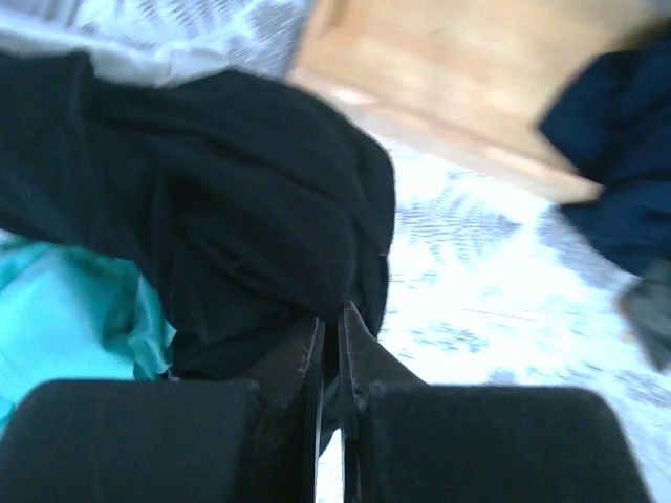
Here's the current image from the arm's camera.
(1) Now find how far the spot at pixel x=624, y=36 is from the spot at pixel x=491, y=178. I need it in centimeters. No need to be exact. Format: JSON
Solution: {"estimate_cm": 24}
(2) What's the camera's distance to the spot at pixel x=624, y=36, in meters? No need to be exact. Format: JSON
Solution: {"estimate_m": 0.48}
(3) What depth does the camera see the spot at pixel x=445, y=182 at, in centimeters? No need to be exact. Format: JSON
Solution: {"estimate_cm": 46}
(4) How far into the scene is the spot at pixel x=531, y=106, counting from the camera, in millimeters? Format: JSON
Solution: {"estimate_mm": 476}
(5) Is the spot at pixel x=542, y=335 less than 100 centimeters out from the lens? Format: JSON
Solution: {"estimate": true}
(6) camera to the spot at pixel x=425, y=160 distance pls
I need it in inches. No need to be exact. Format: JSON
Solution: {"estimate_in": 18}
